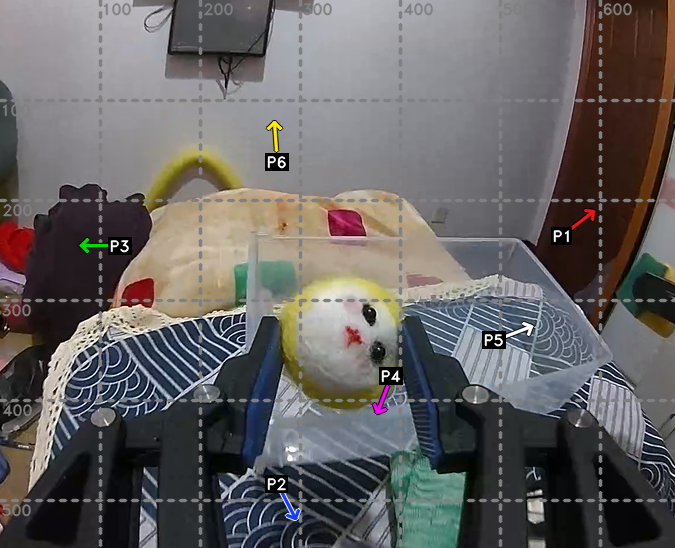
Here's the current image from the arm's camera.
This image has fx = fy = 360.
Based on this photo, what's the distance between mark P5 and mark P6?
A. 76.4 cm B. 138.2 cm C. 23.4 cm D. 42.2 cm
B
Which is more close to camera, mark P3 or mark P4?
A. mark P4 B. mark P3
A
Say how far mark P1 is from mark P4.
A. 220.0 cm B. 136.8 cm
A
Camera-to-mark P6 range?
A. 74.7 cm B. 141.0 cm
B
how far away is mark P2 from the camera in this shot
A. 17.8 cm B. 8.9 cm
A
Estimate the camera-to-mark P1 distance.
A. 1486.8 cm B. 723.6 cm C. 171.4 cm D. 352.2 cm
C
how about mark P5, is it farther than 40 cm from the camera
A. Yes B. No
B
